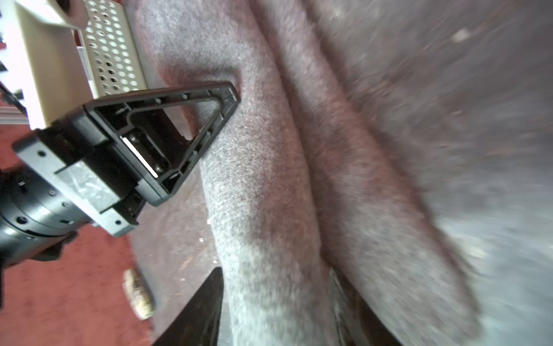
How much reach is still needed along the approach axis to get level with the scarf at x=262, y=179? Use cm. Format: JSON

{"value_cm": 4.3}

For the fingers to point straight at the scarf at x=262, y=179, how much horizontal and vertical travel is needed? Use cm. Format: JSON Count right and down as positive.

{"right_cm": -0.7, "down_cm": -2.9}

